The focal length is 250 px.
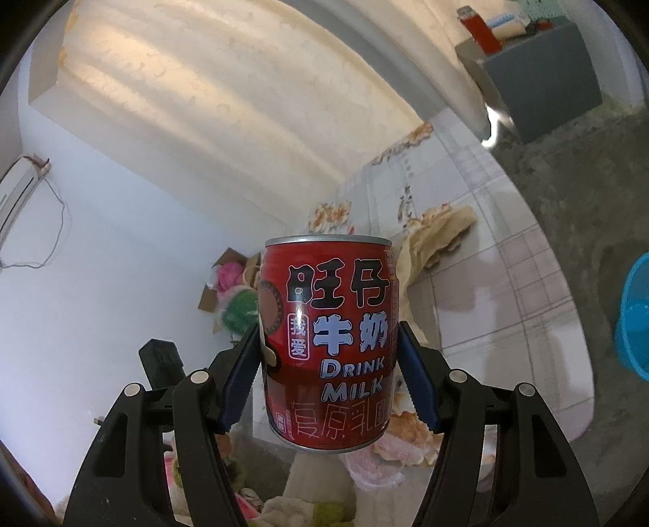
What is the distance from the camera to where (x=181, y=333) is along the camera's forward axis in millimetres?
1300

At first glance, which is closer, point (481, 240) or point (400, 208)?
point (481, 240)

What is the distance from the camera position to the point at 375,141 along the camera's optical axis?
0.982 m

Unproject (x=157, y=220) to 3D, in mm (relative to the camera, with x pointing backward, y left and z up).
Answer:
(-1180, 1004, 272)

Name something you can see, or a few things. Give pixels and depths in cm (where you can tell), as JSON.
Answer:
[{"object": "blue bin", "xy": [635, 316]}, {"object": "red milk can", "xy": [329, 345], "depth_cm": 8.7}, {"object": "crumpled beige paper", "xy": [434, 235], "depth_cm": 30.2}]

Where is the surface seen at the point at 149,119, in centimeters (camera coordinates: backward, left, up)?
(-85.5, 93.4, 75.9)

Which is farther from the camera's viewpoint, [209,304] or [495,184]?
[209,304]

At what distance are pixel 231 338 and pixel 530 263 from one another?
61.32 inches

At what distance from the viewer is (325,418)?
8.7 cm

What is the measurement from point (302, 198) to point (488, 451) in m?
1.320

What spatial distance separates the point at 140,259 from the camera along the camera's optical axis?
1.232m

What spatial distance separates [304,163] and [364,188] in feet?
2.427

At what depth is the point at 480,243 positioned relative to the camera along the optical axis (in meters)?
0.250

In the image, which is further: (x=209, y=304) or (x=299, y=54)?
(x=209, y=304)

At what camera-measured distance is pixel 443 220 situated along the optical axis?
0.299 meters

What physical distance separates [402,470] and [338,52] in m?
1.155

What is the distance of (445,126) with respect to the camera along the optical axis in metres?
0.372

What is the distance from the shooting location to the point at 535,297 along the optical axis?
0.573 feet
